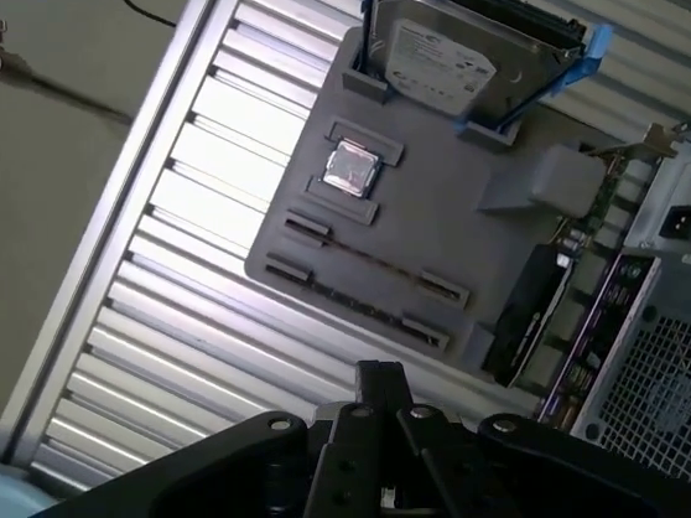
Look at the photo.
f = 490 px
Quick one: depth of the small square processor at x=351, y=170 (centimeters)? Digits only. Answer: 35.6
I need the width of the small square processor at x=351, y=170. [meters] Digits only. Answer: 0.037
